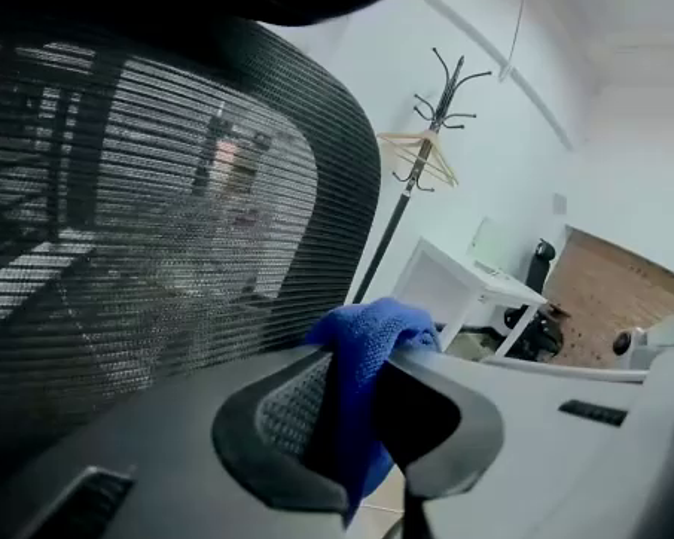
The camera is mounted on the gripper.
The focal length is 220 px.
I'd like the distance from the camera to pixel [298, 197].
Approximately 14.4 centimeters.
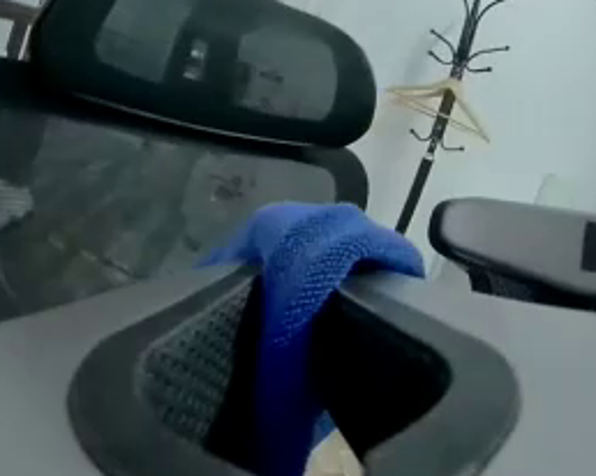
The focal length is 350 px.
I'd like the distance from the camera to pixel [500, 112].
Approximately 152.7 centimeters.
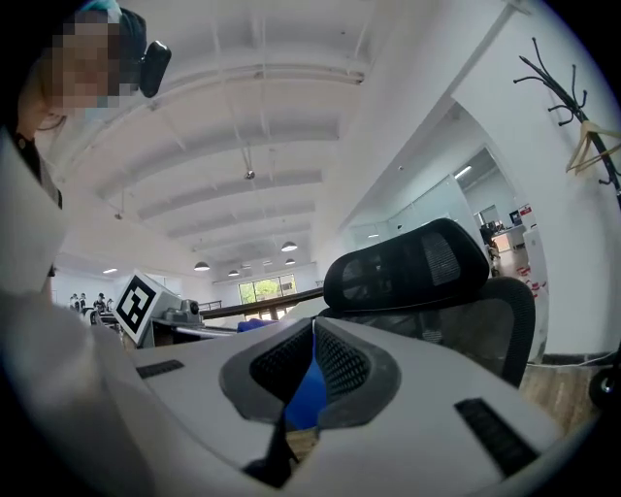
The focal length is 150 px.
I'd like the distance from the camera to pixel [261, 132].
Approximately 217.3 centimeters.
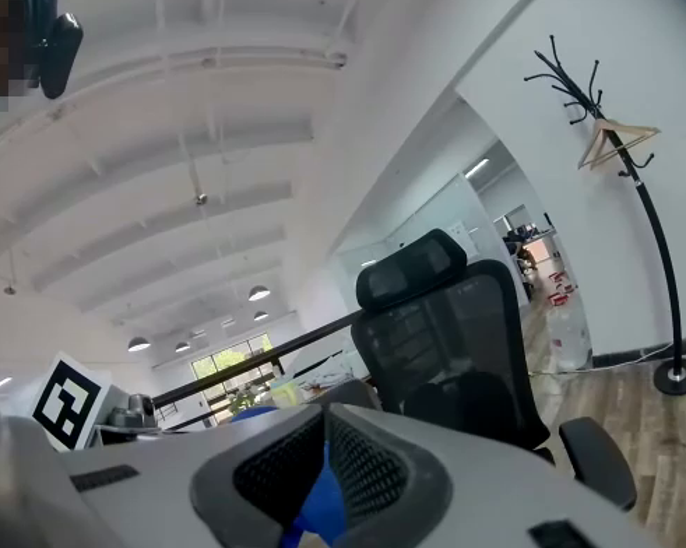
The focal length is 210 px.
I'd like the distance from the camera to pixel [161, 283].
Approximately 396.1 centimeters.
